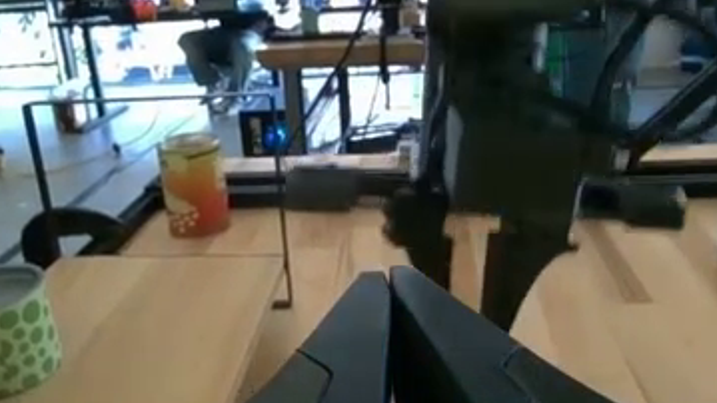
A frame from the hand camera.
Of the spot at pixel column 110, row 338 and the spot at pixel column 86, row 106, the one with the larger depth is the spot at pixel column 86, row 106.
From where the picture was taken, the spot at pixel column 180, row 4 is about 3.48 metres away.
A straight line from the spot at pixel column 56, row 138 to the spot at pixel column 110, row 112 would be 0.35 metres long.
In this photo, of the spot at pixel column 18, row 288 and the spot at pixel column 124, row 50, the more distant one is the spot at pixel column 124, row 50.
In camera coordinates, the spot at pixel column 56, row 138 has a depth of 3.64 metres.
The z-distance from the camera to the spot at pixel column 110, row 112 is 3.66 metres.
